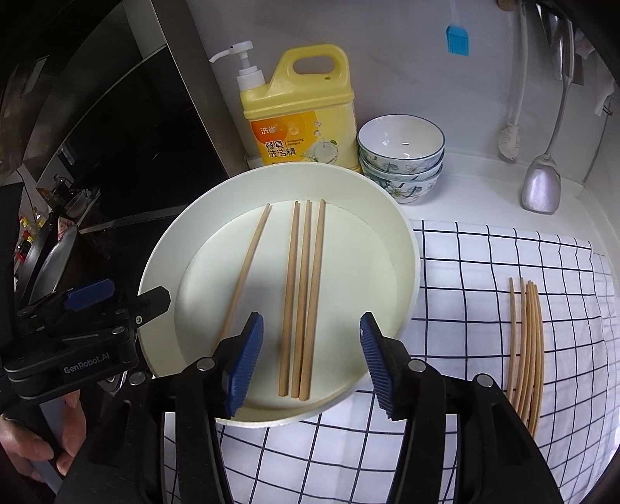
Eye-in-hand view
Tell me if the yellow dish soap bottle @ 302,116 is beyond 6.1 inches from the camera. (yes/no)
yes
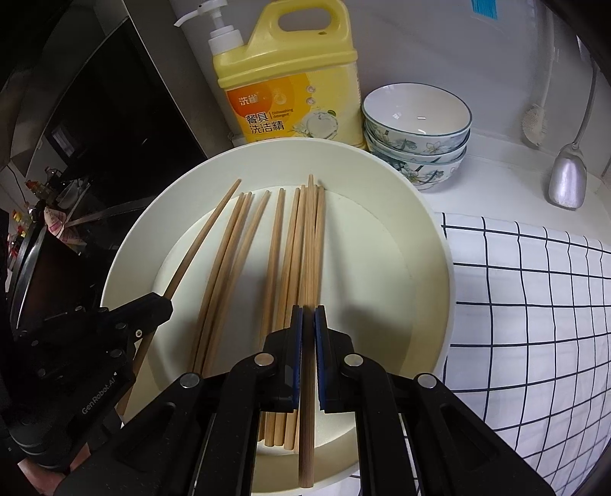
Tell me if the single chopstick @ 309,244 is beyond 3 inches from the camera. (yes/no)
yes
